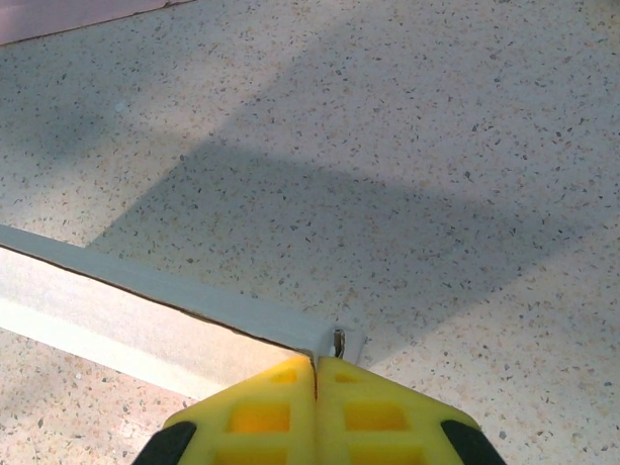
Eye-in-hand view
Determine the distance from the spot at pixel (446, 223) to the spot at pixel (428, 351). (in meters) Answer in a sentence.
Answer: A string stretched from the spot at pixel (446, 223) to the spot at pixel (428, 351) would measure 0.07 m.
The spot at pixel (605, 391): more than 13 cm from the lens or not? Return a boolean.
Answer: true
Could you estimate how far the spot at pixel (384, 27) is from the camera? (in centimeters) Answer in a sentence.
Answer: The spot at pixel (384, 27) appears at a camera distance of 27 cm.
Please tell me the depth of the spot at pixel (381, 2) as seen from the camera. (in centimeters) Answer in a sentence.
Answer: The camera sees the spot at pixel (381, 2) at a depth of 28 cm.
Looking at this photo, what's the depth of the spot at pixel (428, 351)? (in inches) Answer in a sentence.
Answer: The distance between the lens and the spot at pixel (428, 351) is 9 in.
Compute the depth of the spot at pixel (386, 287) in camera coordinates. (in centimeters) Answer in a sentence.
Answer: The distance from the camera to the spot at pixel (386, 287) is 23 cm.
